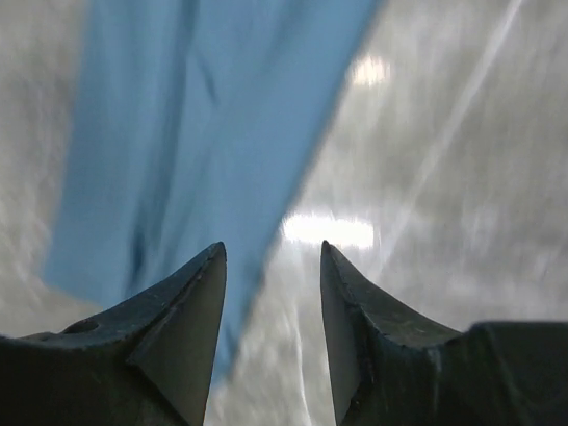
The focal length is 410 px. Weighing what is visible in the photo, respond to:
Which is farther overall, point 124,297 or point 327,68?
point 124,297

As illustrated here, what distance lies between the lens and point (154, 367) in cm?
7.3

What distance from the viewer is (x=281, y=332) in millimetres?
288

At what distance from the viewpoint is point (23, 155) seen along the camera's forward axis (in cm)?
35.7

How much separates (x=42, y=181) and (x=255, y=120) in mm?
215

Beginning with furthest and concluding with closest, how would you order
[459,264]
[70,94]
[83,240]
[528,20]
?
[83,240]
[70,94]
[459,264]
[528,20]

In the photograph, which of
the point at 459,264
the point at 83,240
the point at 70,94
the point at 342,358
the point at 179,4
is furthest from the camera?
the point at 83,240

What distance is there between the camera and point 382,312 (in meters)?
0.085

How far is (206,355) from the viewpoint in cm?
11.7

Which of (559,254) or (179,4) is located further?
(179,4)

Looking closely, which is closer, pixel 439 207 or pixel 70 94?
pixel 439 207

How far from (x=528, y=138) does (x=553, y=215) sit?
42 millimetres

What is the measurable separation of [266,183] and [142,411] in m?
0.208

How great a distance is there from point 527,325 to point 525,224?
0.690 feet

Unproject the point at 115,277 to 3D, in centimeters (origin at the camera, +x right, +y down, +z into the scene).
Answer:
(-14.0, 5.4, 34.0)

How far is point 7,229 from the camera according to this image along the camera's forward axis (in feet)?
1.262

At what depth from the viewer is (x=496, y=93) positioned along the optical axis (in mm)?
208

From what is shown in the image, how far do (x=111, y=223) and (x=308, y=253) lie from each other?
168 millimetres

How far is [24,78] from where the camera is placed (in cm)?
33.8

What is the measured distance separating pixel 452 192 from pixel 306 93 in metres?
0.103

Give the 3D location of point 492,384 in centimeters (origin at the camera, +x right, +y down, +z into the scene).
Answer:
(1.6, 1.3, 3.2)

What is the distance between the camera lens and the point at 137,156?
1.006ft

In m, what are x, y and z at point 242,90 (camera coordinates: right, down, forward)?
(-0.027, -0.079, 0.262)
